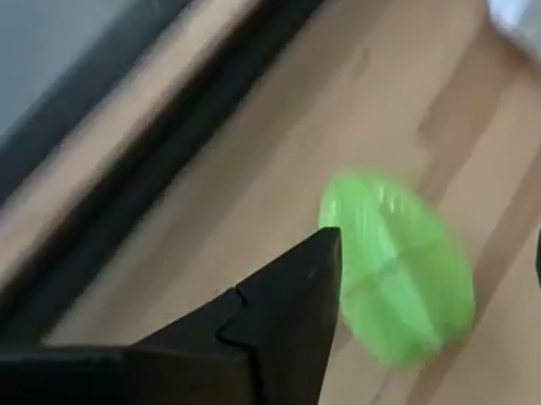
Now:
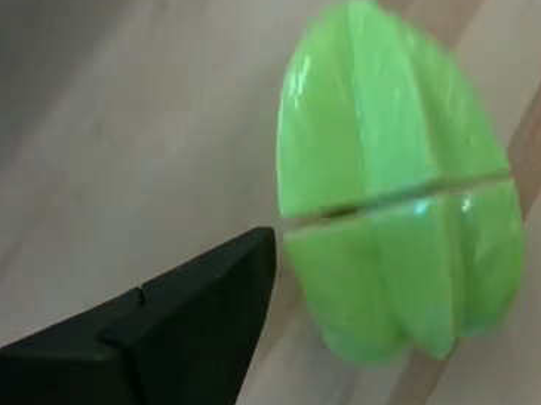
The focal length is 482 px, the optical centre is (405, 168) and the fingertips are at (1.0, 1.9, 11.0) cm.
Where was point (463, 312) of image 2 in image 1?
[443, 327]
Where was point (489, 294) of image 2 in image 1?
[457, 315]
